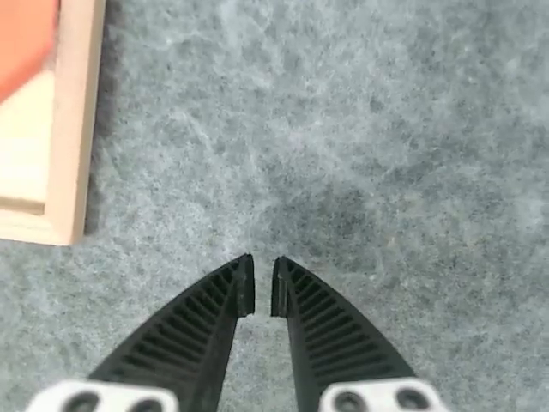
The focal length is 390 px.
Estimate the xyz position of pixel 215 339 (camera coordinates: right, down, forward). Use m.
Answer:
(-0.016, 0.031, 0.090)

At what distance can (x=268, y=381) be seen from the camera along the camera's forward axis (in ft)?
0.494

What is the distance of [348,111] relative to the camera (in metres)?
0.139

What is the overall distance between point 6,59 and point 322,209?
113 millimetres

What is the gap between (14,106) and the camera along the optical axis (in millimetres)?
128

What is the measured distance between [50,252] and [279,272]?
0.275 feet

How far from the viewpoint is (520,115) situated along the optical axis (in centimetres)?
14.4

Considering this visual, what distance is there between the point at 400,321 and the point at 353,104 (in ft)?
0.280

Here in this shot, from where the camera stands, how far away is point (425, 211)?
0.479ft

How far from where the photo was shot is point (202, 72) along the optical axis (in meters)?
0.133

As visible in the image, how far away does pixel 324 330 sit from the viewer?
0.094 meters

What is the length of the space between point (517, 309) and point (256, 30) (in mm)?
147

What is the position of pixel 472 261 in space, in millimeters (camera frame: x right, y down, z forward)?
(74, 21, 151)

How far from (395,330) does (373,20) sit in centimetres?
11.5

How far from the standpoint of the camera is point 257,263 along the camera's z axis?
14.4 cm

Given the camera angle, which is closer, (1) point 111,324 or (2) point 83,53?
(2) point 83,53

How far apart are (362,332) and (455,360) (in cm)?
8.8

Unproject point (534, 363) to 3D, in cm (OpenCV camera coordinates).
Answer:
(10.4, 6.5, 16.0)

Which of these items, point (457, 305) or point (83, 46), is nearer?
point (83, 46)

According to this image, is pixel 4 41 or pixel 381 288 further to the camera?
pixel 381 288

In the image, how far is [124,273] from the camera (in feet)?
0.464
